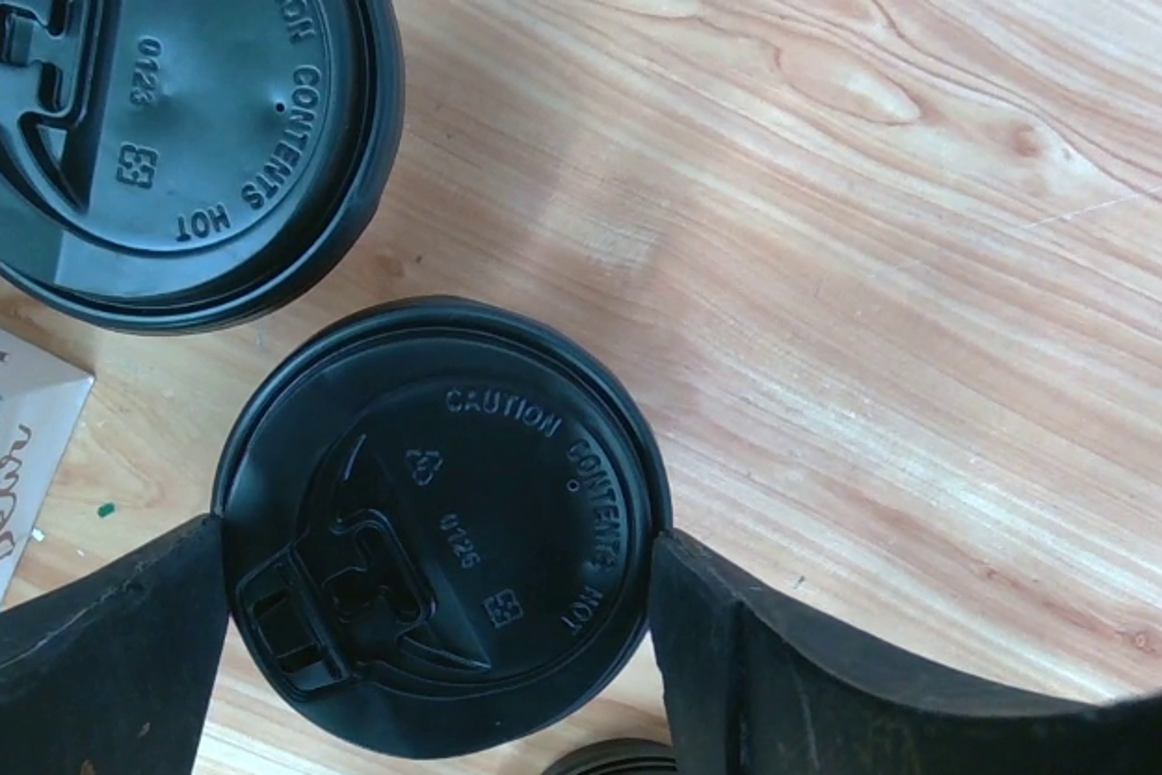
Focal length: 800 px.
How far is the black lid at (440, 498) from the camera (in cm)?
14.5
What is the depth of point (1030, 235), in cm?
22.8
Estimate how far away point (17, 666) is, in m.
0.080
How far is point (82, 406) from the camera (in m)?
0.244
